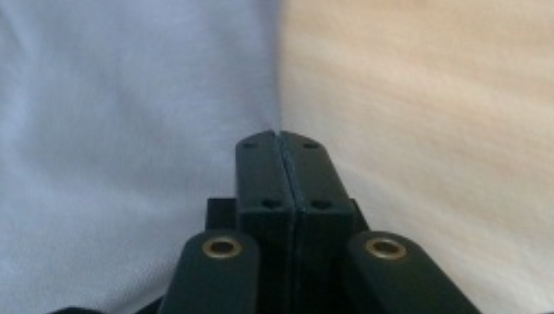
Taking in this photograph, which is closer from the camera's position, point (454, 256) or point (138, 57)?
point (454, 256)

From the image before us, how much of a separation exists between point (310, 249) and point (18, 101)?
0.104 metres

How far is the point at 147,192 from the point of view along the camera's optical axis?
0.114 m

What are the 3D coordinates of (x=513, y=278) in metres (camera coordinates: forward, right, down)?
(0.117, 0.055, 0.028)

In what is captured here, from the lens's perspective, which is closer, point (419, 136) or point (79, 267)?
point (79, 267)

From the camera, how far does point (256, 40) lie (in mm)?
154

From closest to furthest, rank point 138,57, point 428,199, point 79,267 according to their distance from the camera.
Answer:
point 79,267, point 428,199, point 138,57

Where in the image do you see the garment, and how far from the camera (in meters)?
(38, 162), 0.120 meters

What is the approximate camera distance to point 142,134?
4.96 inches

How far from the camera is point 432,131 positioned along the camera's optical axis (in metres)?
0.136

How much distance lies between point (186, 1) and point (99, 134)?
63 mm

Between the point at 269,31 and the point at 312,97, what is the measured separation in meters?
0.029

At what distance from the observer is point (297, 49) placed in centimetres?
15.2

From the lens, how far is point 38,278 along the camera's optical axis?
0.327ft

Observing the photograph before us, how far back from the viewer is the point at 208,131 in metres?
0.127

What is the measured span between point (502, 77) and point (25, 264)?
136mm

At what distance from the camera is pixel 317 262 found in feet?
0.265

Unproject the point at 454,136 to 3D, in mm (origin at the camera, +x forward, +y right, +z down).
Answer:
(134, 48, -6)
